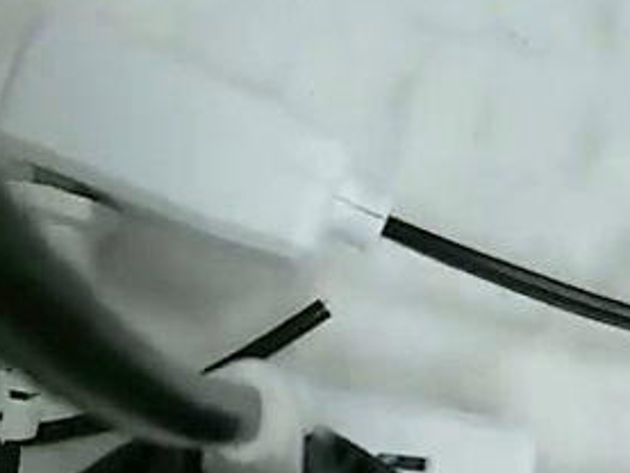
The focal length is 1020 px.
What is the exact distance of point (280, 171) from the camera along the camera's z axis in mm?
138

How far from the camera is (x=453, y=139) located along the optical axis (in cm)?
16.5

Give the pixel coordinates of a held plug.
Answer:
(244, 435)

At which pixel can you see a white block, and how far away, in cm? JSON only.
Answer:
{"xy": [176, 137], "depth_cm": 13.8}

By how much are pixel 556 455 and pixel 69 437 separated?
0.246 feet

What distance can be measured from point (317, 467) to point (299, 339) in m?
0.036

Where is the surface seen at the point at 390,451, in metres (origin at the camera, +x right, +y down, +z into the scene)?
(0.011, 0.032, 0.150)

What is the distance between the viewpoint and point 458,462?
14.9 cm

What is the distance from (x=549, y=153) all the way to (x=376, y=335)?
39 millimetres

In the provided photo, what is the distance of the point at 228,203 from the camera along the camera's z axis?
13.8 cm

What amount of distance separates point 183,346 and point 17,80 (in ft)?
0.154

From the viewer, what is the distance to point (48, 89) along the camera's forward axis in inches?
5.52

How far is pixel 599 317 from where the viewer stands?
0.507ft

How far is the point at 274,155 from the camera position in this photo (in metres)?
0.138

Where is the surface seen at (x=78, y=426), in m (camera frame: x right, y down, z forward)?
(-0.037, 0.029, 0.156)

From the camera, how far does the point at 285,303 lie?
16.1cm
